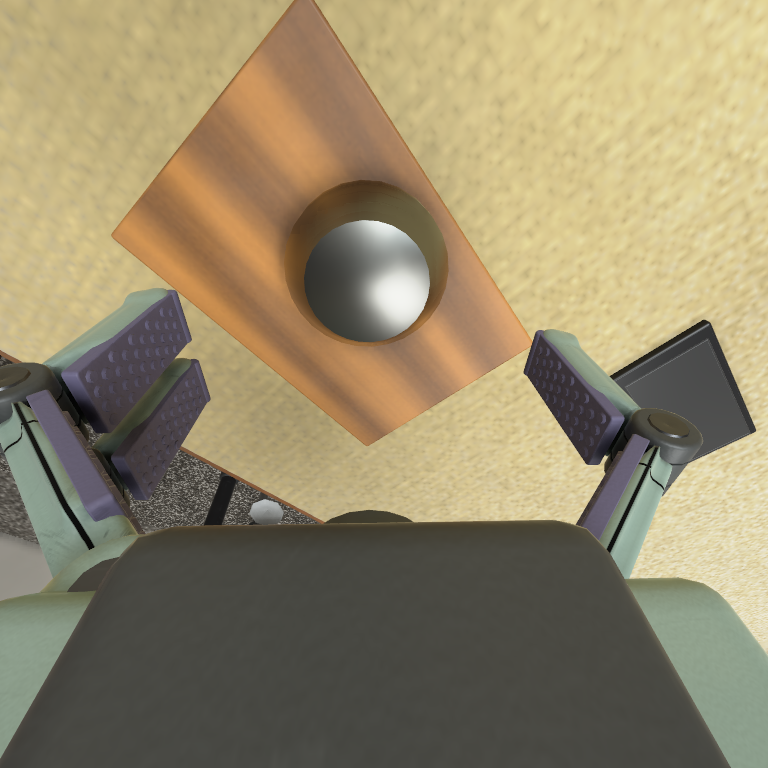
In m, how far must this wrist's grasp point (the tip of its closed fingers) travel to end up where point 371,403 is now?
0.123

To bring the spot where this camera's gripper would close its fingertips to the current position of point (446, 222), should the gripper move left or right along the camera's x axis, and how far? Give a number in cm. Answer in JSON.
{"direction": "right", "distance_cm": 3.8}

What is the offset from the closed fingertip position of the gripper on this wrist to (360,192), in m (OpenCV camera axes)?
(-0.004, -0.072, 0.028)

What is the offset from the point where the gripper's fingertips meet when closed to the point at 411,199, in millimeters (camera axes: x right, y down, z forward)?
(19, -72, 34)

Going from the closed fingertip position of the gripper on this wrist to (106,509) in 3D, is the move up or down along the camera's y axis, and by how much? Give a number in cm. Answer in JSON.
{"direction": "down", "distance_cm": 3.1}

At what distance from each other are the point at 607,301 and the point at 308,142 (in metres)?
0.184

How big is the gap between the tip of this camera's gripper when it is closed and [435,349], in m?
0.104

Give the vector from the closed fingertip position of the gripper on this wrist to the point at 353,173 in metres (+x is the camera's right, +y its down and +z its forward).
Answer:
(-0.008, -0.086, 0.038)

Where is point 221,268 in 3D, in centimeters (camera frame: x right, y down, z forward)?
(-8.7, -6.2, 19.3)

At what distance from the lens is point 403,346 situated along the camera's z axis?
22.6cm

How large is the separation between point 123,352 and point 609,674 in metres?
0.109

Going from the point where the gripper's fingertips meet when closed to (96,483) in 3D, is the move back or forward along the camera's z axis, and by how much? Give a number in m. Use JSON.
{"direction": "back", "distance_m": 0.077}

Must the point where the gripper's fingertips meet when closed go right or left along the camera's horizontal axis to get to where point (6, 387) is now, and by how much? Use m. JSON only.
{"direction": "left", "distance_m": 0.067}

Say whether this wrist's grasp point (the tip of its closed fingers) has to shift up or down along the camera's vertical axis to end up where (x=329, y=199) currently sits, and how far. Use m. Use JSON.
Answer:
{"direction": "up", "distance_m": 0.070}

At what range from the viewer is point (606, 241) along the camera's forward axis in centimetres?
19.4

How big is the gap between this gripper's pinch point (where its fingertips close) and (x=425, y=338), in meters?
0.098

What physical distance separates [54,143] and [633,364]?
334 mm

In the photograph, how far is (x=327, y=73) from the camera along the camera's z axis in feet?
0.488

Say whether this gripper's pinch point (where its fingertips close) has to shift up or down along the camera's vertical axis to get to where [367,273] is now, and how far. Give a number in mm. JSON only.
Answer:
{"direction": "up", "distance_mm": 38}

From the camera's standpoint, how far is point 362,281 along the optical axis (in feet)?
0.551
